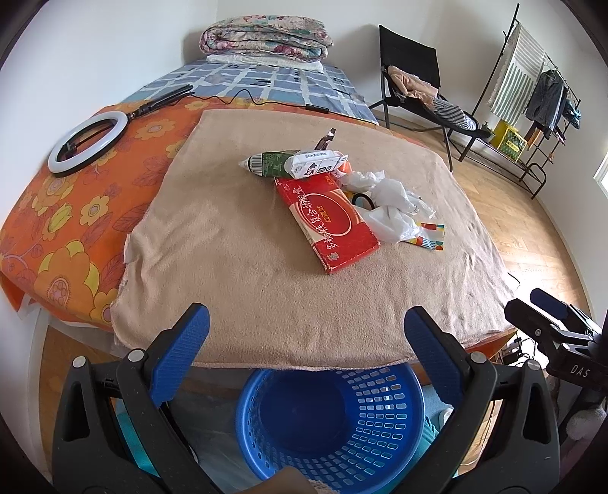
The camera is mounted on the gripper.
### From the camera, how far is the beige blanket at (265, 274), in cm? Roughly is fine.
26 cm

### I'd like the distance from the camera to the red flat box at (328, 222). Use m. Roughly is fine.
0.29 m

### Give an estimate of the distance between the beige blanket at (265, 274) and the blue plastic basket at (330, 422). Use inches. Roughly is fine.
16 in

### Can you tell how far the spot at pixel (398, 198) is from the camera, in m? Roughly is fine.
0.32 m

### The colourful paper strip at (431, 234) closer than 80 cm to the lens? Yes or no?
yes

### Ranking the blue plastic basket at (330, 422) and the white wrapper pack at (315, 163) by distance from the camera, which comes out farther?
the blue plastic basket

